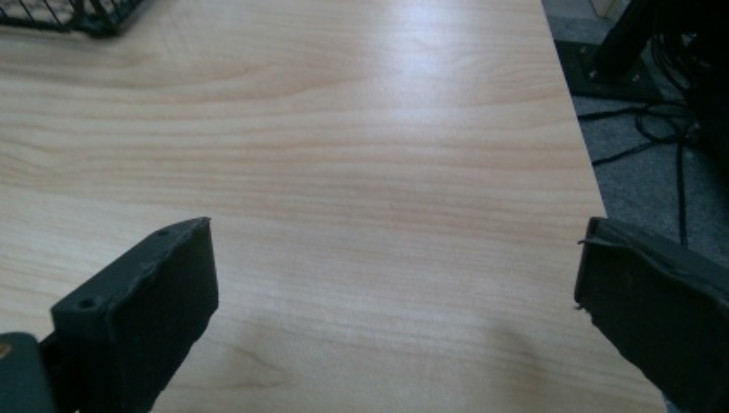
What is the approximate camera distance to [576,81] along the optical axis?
1.245 meters

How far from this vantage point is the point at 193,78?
0.174m

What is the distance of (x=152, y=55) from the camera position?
0.183m

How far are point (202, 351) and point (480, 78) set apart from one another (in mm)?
164

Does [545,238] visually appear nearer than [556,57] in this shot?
Yes

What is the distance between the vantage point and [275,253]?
4.91 inches

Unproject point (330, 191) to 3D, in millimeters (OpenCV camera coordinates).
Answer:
(-12, -5, 140)

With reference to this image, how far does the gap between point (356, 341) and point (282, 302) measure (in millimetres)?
26

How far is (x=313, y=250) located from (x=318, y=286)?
0.52 inches

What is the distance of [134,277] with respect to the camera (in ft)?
0.201

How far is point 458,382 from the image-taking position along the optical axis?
104 mm

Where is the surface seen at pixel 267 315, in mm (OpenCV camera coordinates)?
(-29, 33, 113)

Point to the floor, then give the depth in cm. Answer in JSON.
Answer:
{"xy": [654, 188], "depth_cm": 106.2}

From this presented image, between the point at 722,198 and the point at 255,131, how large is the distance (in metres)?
1.383

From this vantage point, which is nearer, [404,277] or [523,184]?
[404,277]

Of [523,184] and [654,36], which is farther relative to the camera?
[654,36]

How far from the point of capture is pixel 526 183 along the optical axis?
14.6cm

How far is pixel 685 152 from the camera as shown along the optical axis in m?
1.144
